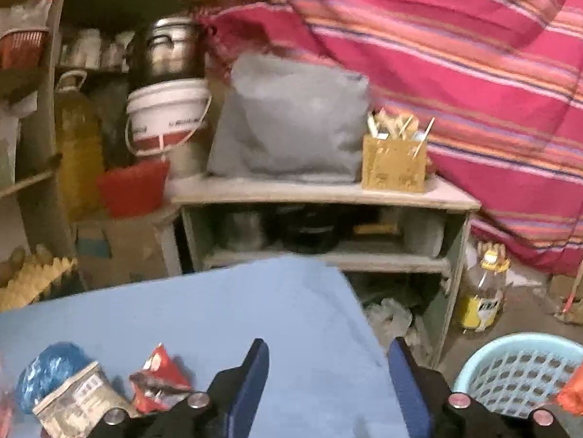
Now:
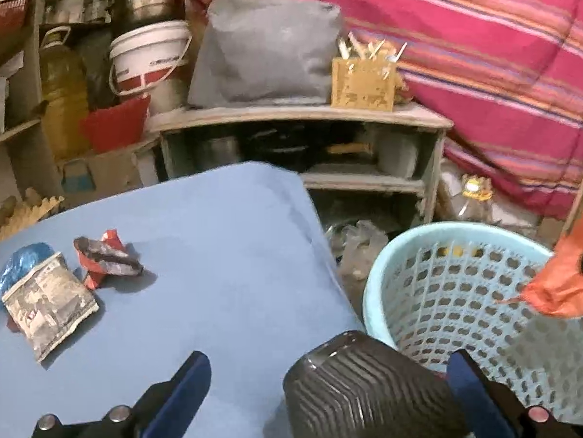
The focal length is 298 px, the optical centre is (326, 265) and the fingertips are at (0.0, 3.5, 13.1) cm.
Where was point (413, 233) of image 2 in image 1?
[483, 352]
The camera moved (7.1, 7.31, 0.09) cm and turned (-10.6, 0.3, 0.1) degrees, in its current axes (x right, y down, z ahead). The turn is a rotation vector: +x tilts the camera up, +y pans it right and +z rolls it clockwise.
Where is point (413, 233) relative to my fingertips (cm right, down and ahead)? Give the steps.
Match in image 1: (483, 352)
Lens distortion: too large to triangulate
Depth ≈ 27.6 cm
Right of the camera ≈ 8.4 cm
Down from the camera ≈ -3.0 cm
Offset = (right, down, depth) - fingertips = (8.4, -3.0, 27.6) - (0.0, 3.5, 13.1) = (8.4, -6.5, 14.5) cm
Would the fingertips close on that exact spot? no
